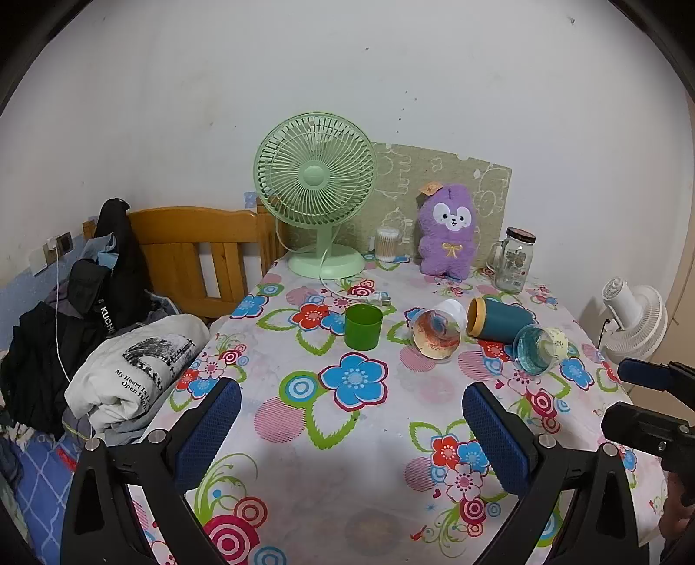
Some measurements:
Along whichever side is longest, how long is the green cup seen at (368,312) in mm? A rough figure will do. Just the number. 67
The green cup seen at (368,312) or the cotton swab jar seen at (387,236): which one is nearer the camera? green cup
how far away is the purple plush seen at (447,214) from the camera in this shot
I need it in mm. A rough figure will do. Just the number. 541
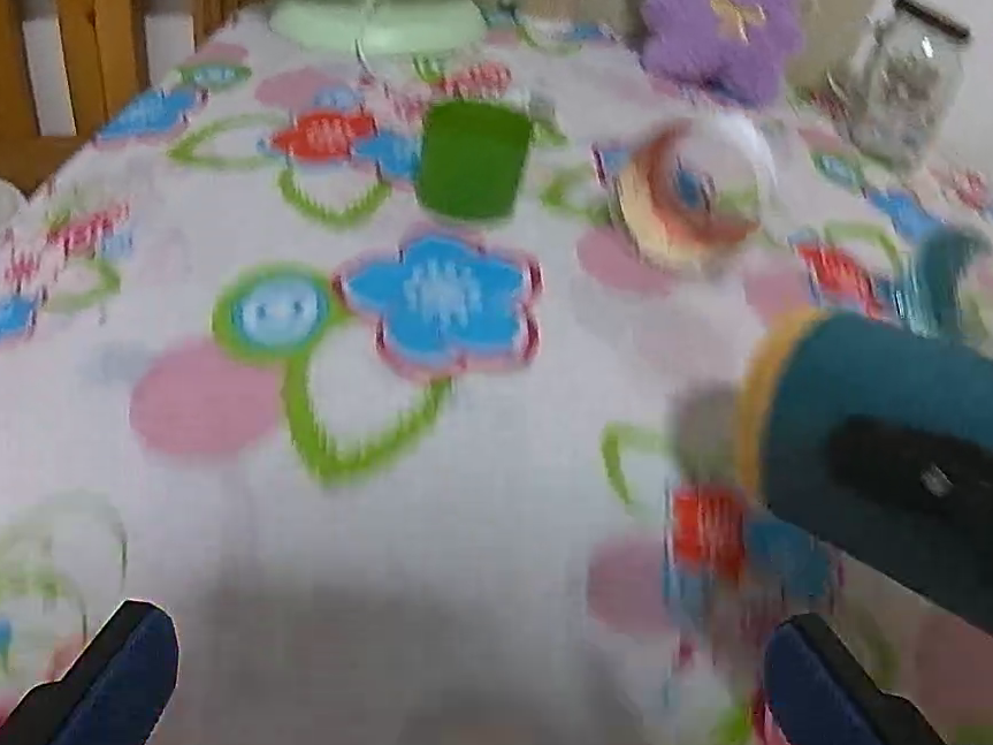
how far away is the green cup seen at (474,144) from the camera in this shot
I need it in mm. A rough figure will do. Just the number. 292
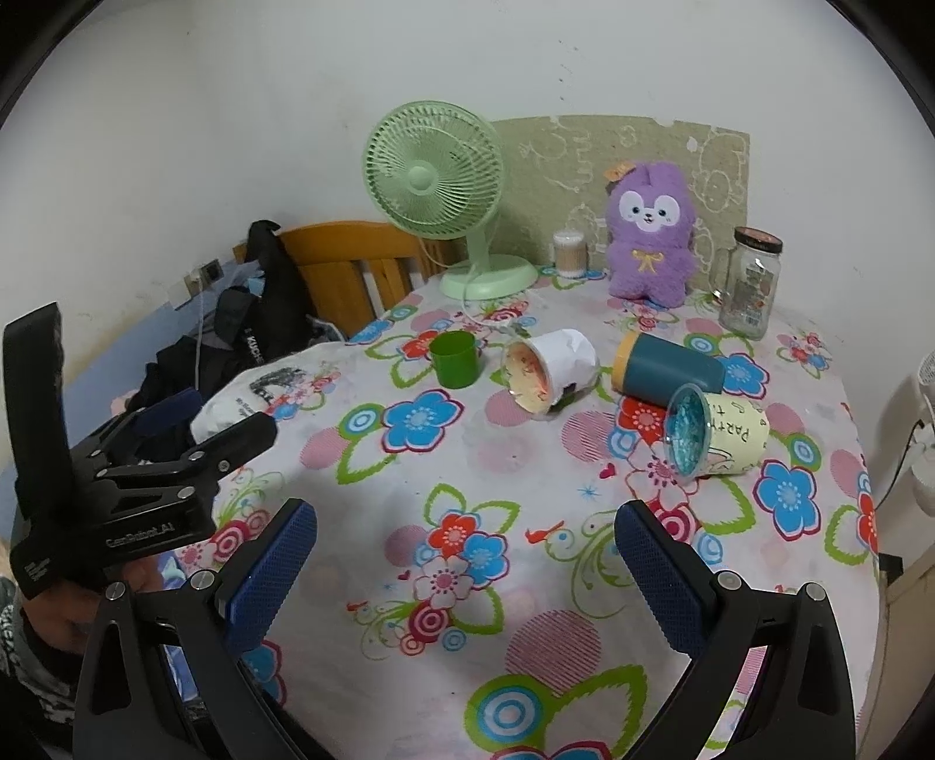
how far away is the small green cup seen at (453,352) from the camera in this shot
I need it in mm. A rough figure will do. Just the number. 404
